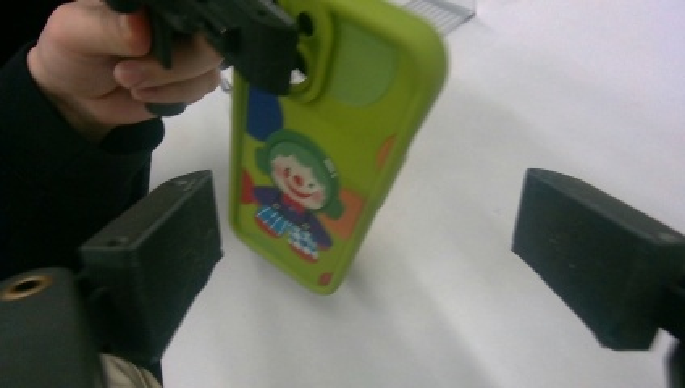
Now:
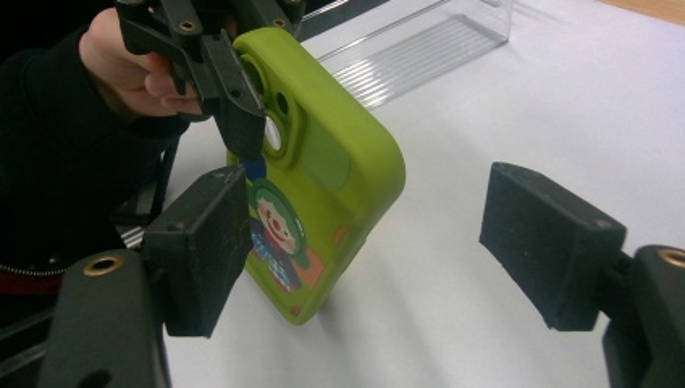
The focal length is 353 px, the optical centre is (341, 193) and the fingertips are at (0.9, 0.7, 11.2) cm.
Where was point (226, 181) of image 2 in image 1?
[187, 189]
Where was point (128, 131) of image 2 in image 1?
[99, 149]
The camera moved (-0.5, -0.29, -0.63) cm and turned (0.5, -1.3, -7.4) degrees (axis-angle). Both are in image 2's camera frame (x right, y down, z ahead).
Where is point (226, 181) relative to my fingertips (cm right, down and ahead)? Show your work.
In image 1: (187, 189)
Lens distortion: small
Corrected for the turn = (187, 189) rotated by (-0.5, 1.3, 7.4) degrees = (198, 173)
Shift in x = 198 - 226 = -28 px
Pixels from centre = 198 - 341 = -143 px
Depth = (focal length · move right - pixels from centre · move ahead) / shift = (353 · (-0.5) - (-143) · (-0.63)) / (-28) = (-176.5 - 90.09) / (-28) = -266.59 / (-28) = 9.5 cm
Right of the camera = (x - centre x) · depth / focal length = (226 - 341) · 9.5 / 353 = -3.1 cm
Down from the camera = (y - centre y) · depth / focal length = (181 - 193) · 9.5 / 353 = -0.3 cm
Offset = (right, down, depth) - fingertips = (-3.1, -0.3, 9.5) - (0.9, 0.7, 11.2) = (-4.0, -1.0, -1.7) cm
Between the fingers? maybe
